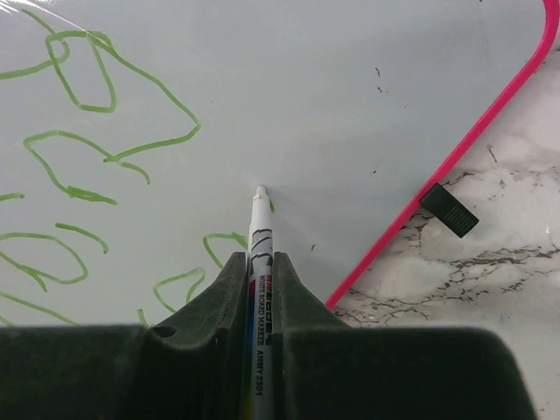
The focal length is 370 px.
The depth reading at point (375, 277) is 0.230 m.
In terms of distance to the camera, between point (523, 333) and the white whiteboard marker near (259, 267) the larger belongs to point (523, 333).
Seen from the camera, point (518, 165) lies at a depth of 0.194 m.
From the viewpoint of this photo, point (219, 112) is 0.169 m away.
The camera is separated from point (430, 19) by 0.166 m.
